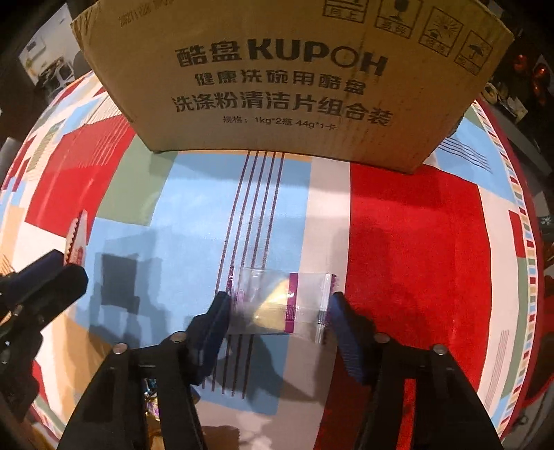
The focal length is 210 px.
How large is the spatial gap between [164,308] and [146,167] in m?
0.120

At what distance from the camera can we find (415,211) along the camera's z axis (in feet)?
0.460

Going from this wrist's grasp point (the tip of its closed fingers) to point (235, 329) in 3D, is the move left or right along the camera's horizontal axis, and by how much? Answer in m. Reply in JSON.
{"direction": "left", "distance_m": 0.028}

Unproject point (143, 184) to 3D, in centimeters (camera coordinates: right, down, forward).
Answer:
(-11.5, -4.5, 14.8)

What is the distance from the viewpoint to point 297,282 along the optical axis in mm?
122

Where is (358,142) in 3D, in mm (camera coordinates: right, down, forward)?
(52, -65, 126)

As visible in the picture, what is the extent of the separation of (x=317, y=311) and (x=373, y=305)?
0.038m

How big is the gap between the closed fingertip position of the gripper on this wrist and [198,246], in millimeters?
63

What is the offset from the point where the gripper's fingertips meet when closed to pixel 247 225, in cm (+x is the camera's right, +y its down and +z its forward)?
(-2.2, -4.5, 0.8)

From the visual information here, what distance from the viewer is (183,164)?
153 mm

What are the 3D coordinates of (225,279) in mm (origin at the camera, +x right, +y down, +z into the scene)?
(-33, 25, 127)

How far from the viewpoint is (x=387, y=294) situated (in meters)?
0.123

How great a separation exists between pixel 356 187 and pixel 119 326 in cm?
20.5

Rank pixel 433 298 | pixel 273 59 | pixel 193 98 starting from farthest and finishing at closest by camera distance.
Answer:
1. pixel 433 298
2. pixel 193 98
3. pixel 273 59

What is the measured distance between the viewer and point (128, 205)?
143 mm

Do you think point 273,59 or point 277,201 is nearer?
point 273,59

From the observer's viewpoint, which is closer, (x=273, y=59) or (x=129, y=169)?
(x=273, y=59)

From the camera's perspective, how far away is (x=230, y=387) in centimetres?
10.7

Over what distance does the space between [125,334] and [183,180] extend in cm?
12.6

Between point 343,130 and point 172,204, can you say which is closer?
point 343,130

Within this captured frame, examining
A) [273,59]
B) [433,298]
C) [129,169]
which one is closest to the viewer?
[273,59]

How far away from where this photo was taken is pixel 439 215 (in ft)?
0.458

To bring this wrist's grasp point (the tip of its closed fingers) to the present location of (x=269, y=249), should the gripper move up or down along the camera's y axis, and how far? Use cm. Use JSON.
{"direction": "up", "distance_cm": 3.0}

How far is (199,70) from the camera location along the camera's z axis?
0.079 metres

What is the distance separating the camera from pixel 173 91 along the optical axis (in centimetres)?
9.3

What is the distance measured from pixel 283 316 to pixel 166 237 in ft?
0.312

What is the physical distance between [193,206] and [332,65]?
12.4 centimetres
